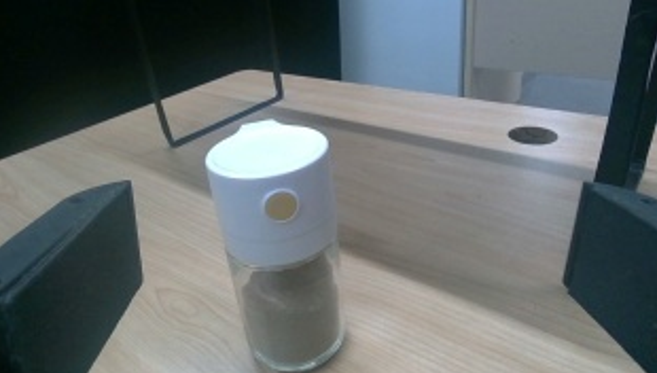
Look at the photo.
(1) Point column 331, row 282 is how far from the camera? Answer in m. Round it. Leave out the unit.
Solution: 0.31
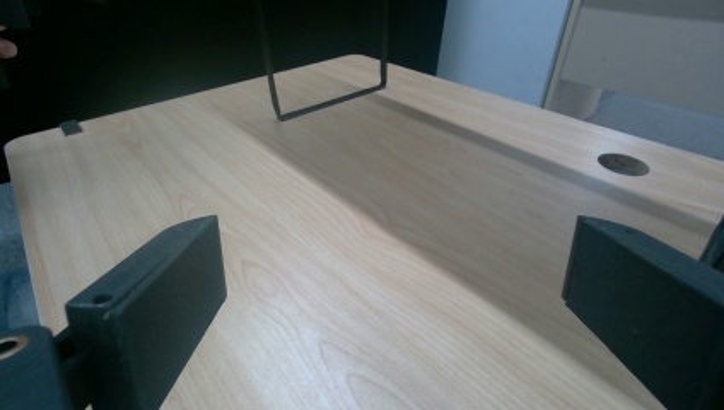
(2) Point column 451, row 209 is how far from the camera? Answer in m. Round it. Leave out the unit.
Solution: 0.45
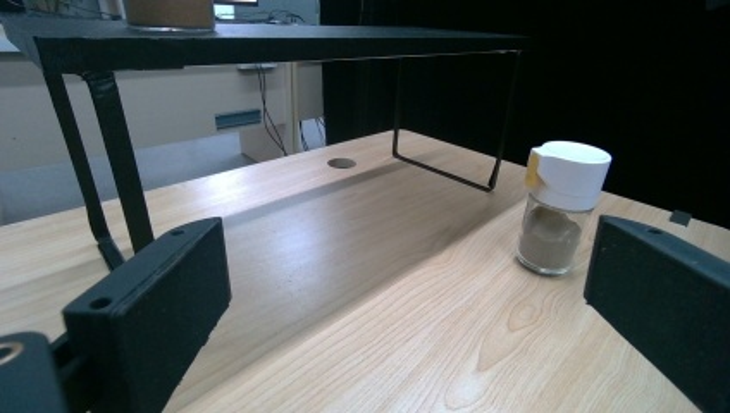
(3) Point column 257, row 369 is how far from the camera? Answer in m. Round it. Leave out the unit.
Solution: 0.33
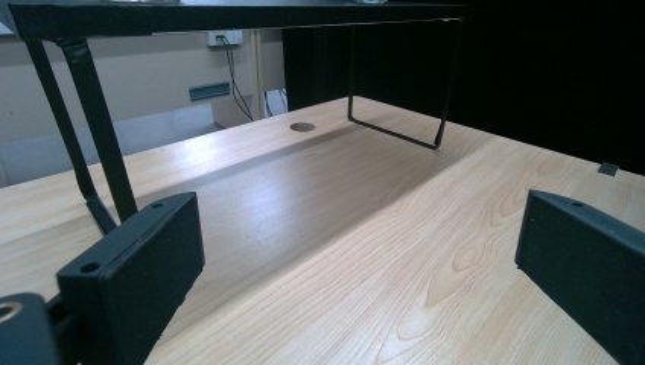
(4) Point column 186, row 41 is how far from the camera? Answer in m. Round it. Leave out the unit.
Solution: 1.65
